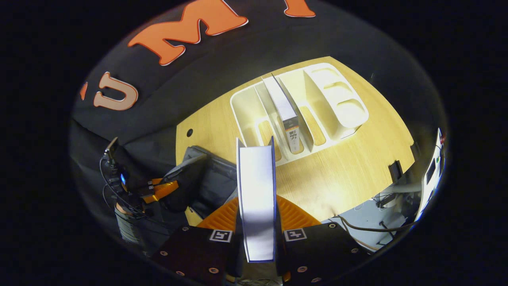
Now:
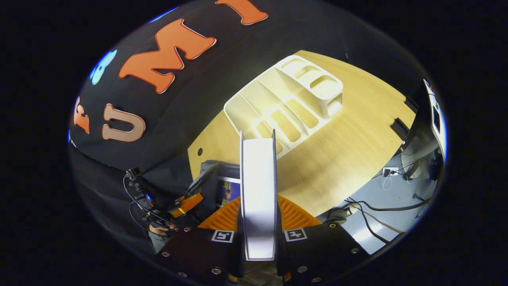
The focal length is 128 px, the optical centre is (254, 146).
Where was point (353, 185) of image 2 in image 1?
[336, 210]
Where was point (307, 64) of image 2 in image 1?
[340, 80]
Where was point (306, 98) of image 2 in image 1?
[322, 112]
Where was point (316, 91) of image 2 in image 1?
[339, 114]
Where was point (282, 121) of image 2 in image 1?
hidden
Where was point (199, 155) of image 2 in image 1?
[188, 136]
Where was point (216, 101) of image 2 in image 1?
[222, 84]
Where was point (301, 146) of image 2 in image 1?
[300, 161]
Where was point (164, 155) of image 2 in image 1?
[151, 128]
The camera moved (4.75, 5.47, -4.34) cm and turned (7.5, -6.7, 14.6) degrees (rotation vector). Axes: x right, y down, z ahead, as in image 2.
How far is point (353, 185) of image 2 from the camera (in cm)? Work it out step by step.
Match in image 1: (336, 210)
Lens distortion: too large to triangulate
Depth ≈ 26.8 cm
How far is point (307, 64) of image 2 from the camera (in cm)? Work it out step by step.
Match in image 1: (340, 80)
Lens distortion: too large to triangulate
Depth ≈ 29.2 cm
